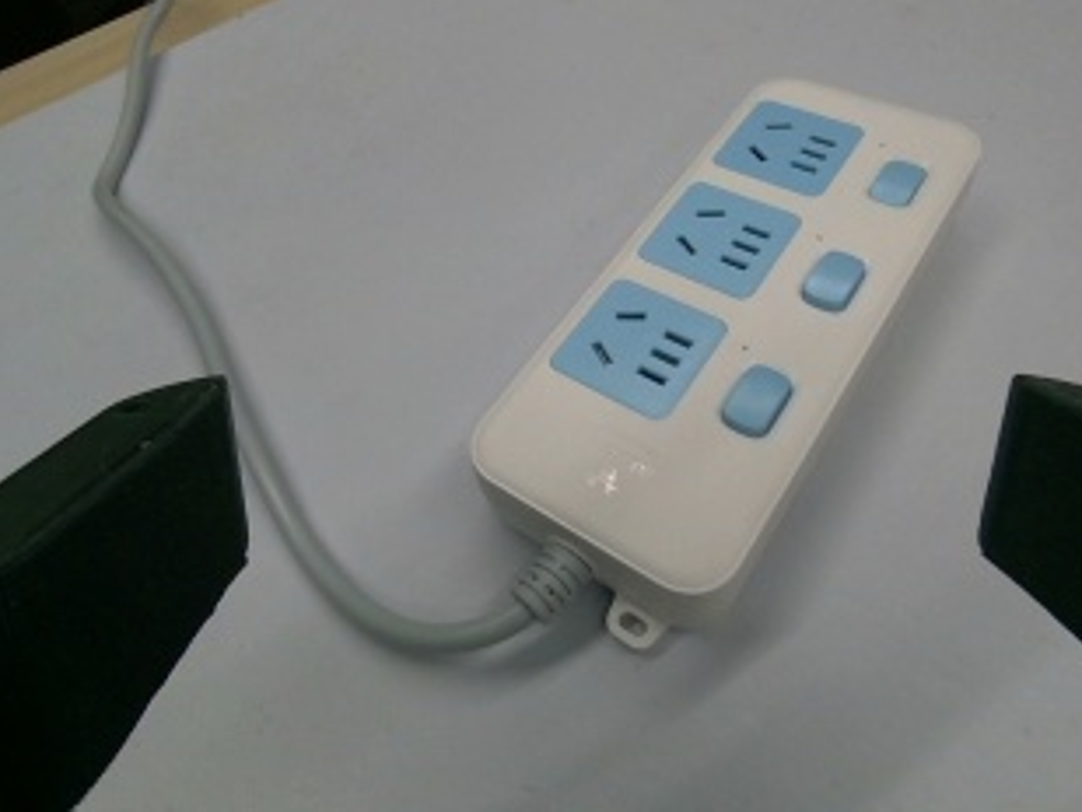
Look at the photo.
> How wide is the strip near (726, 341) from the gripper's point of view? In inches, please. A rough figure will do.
3 inches
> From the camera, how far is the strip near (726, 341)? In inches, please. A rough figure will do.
7 inches
